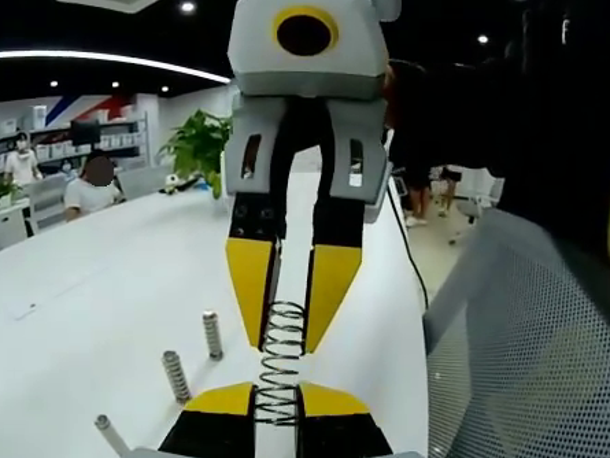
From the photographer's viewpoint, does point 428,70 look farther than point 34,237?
No

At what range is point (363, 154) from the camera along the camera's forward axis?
13.5 centimetres

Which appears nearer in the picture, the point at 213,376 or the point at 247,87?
the point at 247,87

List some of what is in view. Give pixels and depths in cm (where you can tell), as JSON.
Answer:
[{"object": "spring", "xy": [281, 362]}, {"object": "bare pin", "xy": [108, 435], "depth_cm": 12.1}]

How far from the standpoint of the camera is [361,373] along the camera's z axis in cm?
25.8

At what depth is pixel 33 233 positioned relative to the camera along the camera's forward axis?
1834 mm

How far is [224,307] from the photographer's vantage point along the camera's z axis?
37.2cm

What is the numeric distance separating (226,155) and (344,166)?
0.190ft

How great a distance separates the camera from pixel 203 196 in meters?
1.197

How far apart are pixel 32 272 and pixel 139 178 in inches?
39.12

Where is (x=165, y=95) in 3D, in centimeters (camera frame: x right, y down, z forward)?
(-321.5, -323.7, 576.8)

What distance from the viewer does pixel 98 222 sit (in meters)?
0.842

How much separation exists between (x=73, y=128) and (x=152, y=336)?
4076 millimetres

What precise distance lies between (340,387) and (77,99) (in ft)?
20.865

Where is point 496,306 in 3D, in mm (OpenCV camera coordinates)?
(194, 72, 237)

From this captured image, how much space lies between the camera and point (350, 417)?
73mm

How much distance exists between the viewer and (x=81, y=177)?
154.7 cm

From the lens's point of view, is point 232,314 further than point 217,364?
Yes
